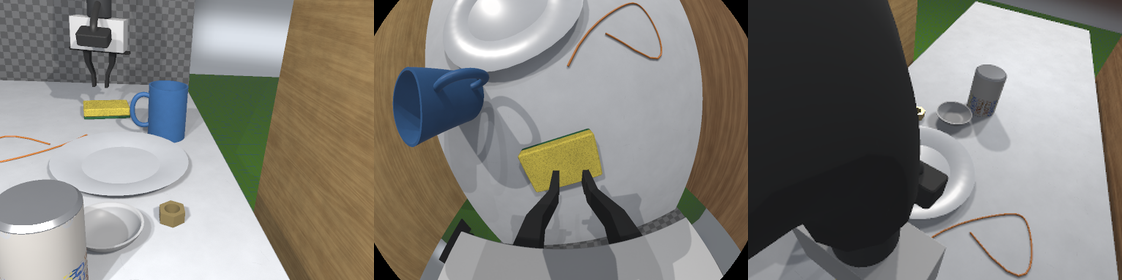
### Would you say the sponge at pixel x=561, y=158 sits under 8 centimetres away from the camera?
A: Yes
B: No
B: No

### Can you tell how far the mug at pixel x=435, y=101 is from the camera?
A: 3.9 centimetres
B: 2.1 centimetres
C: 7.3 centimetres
C: 7.3 centimetres

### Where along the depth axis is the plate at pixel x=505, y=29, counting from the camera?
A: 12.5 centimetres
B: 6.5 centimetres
A: 12.5 centimetres

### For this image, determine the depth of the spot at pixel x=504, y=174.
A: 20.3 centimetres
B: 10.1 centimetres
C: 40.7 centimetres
A: 20.3 centimetres

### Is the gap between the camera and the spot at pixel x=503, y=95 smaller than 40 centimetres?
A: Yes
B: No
A: Yes

